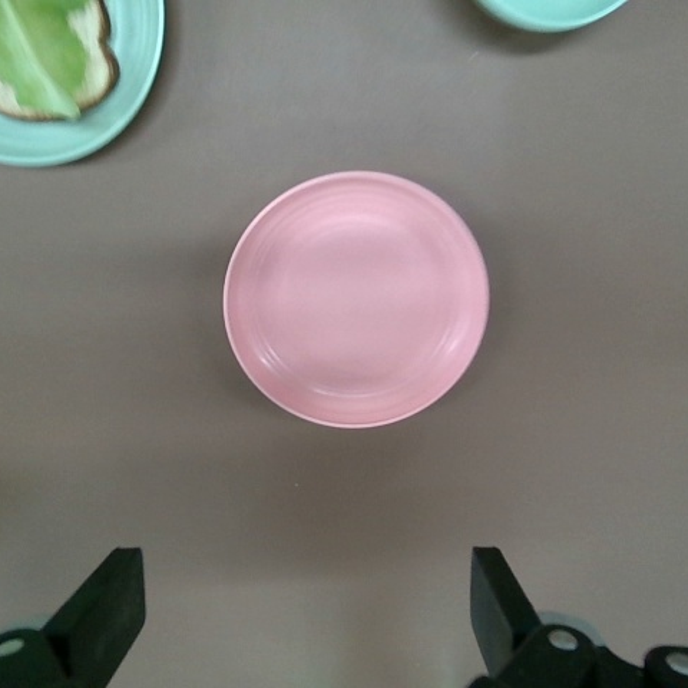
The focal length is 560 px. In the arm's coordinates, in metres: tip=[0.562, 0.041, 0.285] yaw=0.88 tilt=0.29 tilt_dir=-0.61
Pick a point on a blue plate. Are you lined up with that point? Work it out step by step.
Blue plate: at (548, 22)
Where the gripper would land: (319, 295)
Gap right in the image ≈ 0.148 m
Gap up in the image ≈ 0.178 m
Image right, in the arm's axes = (cos(yaw), sin(yaw)) = (cos(0.88), sin(0.88)) = (0.637, 0.771)
Image up, in the arm's axes = (-sin(yaw), cos(yaw)) = (-0.771, 0.637)
Move = gap right × image right + gap up × image up = 0.148 × (0.637, 0.771) + 0.178 × (-0.771, 0.637) = (-0.043, 0.227) m
Target = tip + move = (0.562, 0.041) + (-0.043, 0.227) = (0.519, 0.268) m
Distance to move = √((-0.043)² + 0.227²) = 0.231 m
Lined up (within 0.02 m)? 0.231 ≥ 0.02, so no
